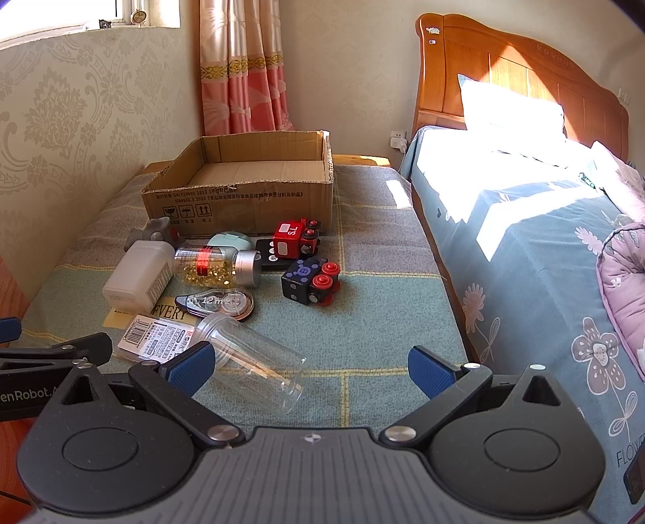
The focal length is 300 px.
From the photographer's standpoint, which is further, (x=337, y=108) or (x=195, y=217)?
(x=337, y=108)

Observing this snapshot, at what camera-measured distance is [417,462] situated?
47 mm

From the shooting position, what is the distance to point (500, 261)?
2.164 ft

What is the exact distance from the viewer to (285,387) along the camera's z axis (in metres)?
0.213

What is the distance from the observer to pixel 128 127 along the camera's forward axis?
1.697 feet

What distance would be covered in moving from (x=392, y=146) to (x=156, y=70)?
129.2cm

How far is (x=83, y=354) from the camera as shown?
0.116 metres

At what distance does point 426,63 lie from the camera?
106.6 centimetres

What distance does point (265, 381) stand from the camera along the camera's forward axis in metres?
0.215

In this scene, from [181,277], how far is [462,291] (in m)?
0.812

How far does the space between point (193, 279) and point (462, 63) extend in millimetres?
1528

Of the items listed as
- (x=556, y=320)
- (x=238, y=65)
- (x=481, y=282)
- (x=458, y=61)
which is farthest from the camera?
(x=458, y=61)

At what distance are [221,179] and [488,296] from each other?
2.284 feet

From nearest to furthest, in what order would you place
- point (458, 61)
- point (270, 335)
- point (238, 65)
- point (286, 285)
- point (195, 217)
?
point (270, 335), point (286, 285), point (195, 217), point (238, 65), point (458, 61)

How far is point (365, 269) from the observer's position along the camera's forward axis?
350 mm

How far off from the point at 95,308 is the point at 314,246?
28.1 centimetres

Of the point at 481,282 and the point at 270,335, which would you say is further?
the point at 481,282

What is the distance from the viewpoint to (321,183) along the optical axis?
0.341 metres

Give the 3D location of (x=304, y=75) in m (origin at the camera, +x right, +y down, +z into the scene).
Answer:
(-0.040, -1.007, 1.268)

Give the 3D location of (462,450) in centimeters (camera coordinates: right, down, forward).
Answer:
(3.0, 3.5, 4.7)

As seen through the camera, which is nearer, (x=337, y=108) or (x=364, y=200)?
(x=364, y=200)

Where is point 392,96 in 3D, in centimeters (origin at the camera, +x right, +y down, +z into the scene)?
(42.5, -94.3, 134.0)

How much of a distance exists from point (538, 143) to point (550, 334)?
1228 mm
